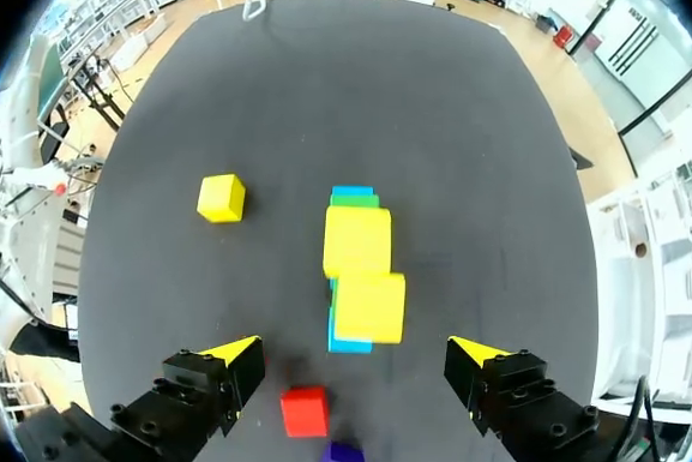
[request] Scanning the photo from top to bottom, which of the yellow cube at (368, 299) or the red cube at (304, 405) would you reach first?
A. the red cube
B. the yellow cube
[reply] B
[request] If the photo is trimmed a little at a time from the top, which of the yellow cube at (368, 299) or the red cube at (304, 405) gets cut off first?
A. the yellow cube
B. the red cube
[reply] A
